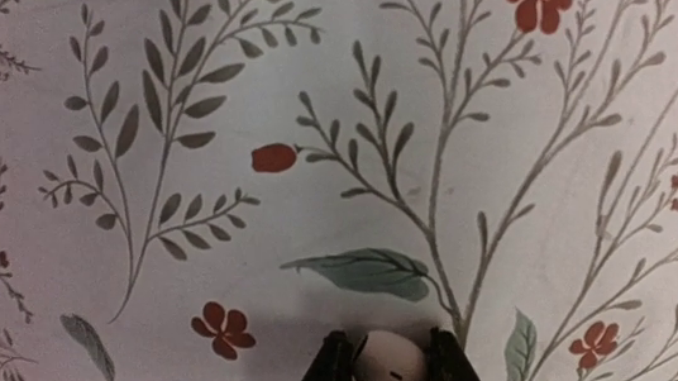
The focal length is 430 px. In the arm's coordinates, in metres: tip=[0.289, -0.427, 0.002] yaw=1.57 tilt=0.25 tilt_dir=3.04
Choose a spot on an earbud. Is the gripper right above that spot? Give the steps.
Earbud: at (388, 363)
Spot straight below the gripper: (391, 348)
Gap right in the picture ~ -0.001 m
Gap up in the picture ~ 0.003 m
Picture right, in the arm's axes = (cos(yaw), sin(yaw)) = (cos(1.57), sin(1.57)) = (0.001, 1.000)
Picture up, in the arm's axes = (-sin(yaw), cos(yaw)) = (-1.000, 0.001)
Move = gap right * picture right + gap up * picture up = -0.001 * (0.001, 1.000) + 0.003 * (-1.000, 0.001) = (-0.003, -0.001) m
Target = tip + move = (0.289, -0.427) + (-0.003, -0.001) = (0.286, -0.428) m
Length of the move = sqrt((-0.003)**2 + (-0.001)**2) = 0.003 m
Lined up (within 0.02 m)? 0.003 < 0.02, so yes
